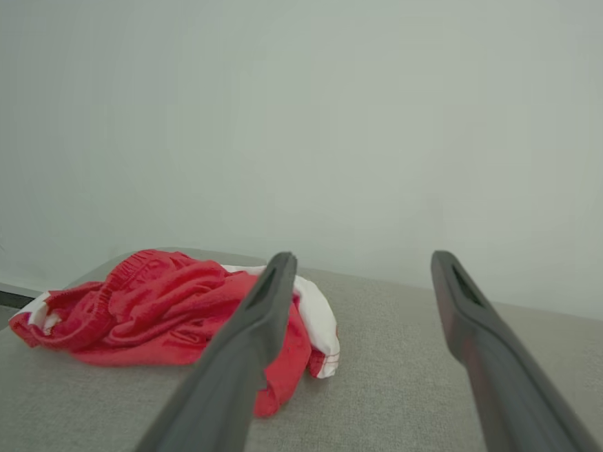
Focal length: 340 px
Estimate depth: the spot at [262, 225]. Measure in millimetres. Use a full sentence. Seen from the camera, the spot at [262, 225] lies at a depth of 658 millimetres.
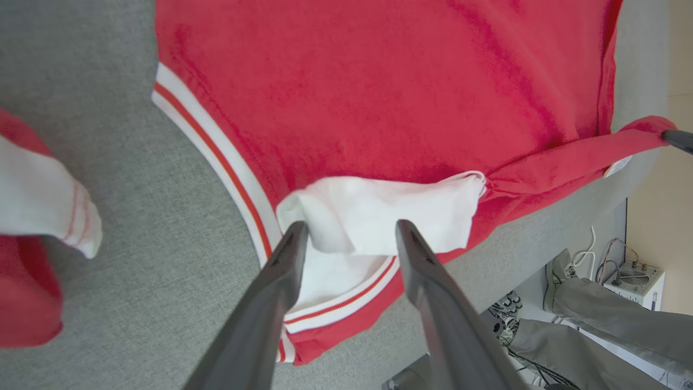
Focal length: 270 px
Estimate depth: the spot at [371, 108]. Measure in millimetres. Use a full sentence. Seen from the camera, the spot at [371, 108] lies at a depth of 160 millimetres.
